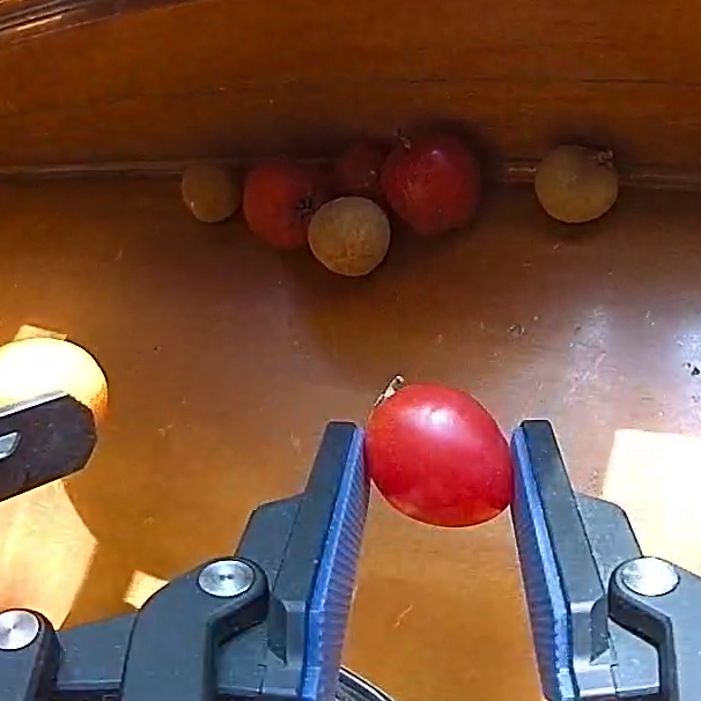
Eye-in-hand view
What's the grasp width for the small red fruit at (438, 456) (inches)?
approximately 1.0 in
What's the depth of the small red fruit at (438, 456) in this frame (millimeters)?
approximately 110 mm
